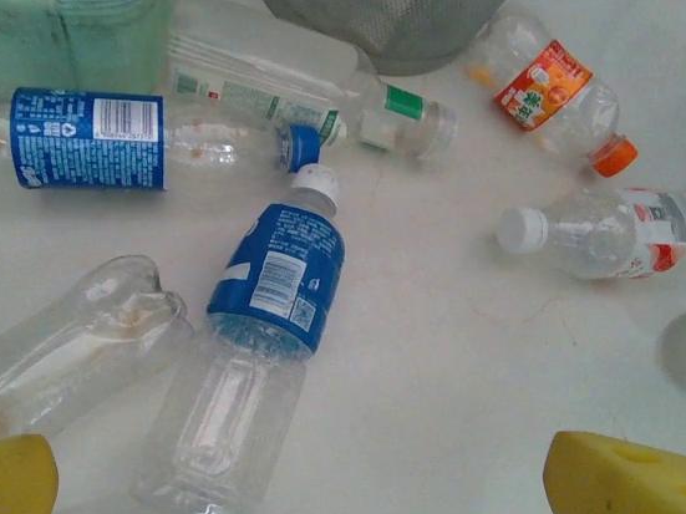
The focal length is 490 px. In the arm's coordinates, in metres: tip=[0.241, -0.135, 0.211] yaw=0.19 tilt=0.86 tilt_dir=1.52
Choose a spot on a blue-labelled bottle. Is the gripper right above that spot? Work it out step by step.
Blue-labelled bottle: pixel (213, 444)
Spot straight below the gripper: (212, 467)
Error right in the image ≈ -0.001 m
Error up in the image ≈ 0.010 m
Image right, in the arm's axes = (cos(yaw), sin(yaw)) = (cos(0.19), sin(0.19)) = (0.982, 0.189)
Image up, in the arm's axes = (-sin(yaw), cos(yaw)) = (-0.189, 0.982)
Move = error right × image right + error up × image up = -0.001 × (0.982, 0.189) + 0.010 × (-0.189, 0.982) = (-0.003, 0.010) m
Target = tip + move = (0.241, -0.135) + (-0.003, 0.010) = (0.238, -0.125) m
Distance to move = √((-0.003)² + 0.010²) = 0.010 m
Lined up (within 0.02 m)? 0.010 < 0.02, so yes
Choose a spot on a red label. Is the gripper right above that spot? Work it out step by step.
Red label: pixel (554, 77)
Spot straight below the gripper: (212, 467)
Error right in the image ≈ 0.239 m
Error up in the image ≈ 0.273 m
Image right, in the arm's axes = (cos(yaw), sin(yaw)) = (cos(0.19), sin(0.19)) = (0.982, 0.189)
Image up, in the arm's axes = (-sin(yaw), cos(yaw)) = (-0.189, 0.982)
Move = error right × image right + error up × image up = 0.239 × (0.982, 0.189) + 0.273 × (-0.189, 0.982) = (0.183, 0.313) m
Target = tip + move = (0.241, -0.135) + (0.183, 0.313) = (0.424, 0.178) m
Distance to move = √(0.183² + 0.313²) = 0.363 m
Lined up (within 0.02 m)? 0.363 ≥ 0.02, so no
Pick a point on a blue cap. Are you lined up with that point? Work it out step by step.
Blue cap: pixel (299, 141)
Spot straight below the gripper: (212, 467)
Error right in the image ≈ 0.041 m
Error up in the image ≈ 0.187 m
Image right, in the arm's axes = (cos(yaw), sin(yaw)) = (cos(0.19), sin(0.19)) = (0.982, 0.189)
Image up, in the arm's axes = (-sin(yaw), cos(yaw)) = (-0.189, 0.982)
Move = error right × image right + error up × image up = 0.041 × (0.982, 0.189) + 0.187 × (-0.189, 0.982) = (0.005, 0.191) m
Target = tip + move = (0.241, -0.135) + (0.005, 0.191) = (0.246, 0.056) m
Distance to move = √(0.005² + 0.191²) = 0.191 m
Lined up (within 0.02 m)? 0.191 ≥ 0.02, so no
